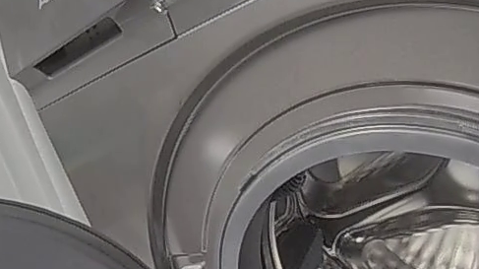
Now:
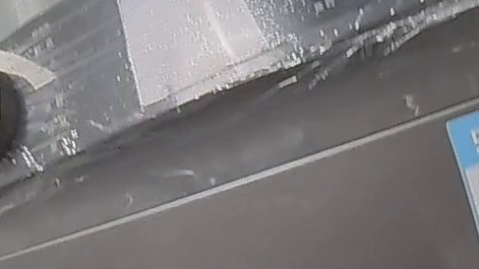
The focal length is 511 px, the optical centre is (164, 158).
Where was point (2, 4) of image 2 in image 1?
out of view
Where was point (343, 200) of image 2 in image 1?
out of view
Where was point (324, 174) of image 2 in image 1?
out of view
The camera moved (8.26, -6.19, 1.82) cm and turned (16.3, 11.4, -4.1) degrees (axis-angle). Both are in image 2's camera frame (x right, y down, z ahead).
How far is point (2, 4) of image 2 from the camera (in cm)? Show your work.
Same point in image 1: out of view, so can't triangulate
Depth ≈ 98.1 cm
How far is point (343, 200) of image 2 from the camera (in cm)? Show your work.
Same point in image 1: out of view, so can't triangulate
Depth ≈ 20.0 cm
